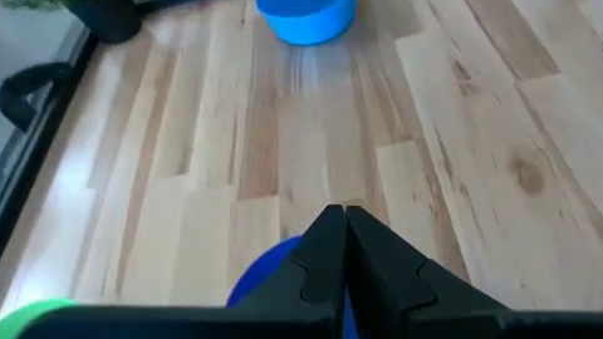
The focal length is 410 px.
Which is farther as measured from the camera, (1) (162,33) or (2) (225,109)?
(1) (162,33)

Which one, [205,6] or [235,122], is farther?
[205,6]

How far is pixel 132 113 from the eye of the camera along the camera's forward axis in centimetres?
47.9

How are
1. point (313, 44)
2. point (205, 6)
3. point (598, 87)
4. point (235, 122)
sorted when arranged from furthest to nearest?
point (205, 6)
point (313, 44)
point (235, 122)
point (598, 87)

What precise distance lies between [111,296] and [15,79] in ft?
1.124

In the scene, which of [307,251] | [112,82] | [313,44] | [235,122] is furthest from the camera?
[112,82]

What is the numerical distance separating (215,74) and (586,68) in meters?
0.380

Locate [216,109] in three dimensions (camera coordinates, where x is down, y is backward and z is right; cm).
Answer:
(-6.5, -44.3, -9.2)

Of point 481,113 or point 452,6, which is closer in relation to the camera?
point 481,113

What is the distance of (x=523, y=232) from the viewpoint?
0.916 feet

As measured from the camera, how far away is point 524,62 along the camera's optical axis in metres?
0.371

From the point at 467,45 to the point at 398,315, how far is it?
0.400 meters

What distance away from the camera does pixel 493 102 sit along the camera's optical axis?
0.353m

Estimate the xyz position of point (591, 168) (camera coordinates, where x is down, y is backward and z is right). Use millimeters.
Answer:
(0, -293, 214)

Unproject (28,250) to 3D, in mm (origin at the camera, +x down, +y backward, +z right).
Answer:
(76, -391, -258)

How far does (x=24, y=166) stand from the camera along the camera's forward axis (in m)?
0.448

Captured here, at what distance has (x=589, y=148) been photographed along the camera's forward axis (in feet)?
0.992

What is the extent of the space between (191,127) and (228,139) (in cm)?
5.2

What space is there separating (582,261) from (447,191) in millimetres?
98

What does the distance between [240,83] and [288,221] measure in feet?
0.642

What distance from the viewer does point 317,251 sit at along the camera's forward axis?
0.076 metres

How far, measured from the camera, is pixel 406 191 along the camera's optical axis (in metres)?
0.323

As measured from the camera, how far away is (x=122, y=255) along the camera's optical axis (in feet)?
1.174
